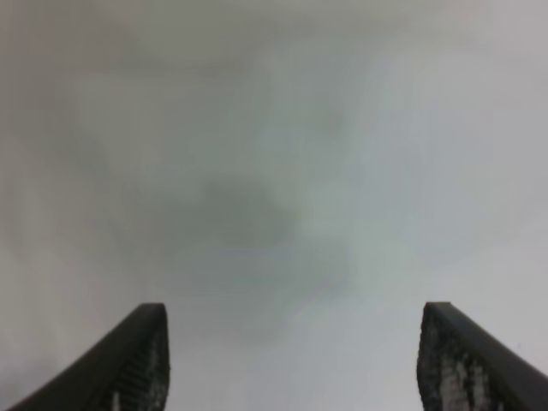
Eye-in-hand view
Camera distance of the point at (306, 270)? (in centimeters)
17.6

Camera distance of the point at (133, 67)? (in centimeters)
17.5

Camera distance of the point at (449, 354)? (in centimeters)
10.0

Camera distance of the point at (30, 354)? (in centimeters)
17.3

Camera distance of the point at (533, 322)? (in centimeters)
17.9

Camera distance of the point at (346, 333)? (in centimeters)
17.7

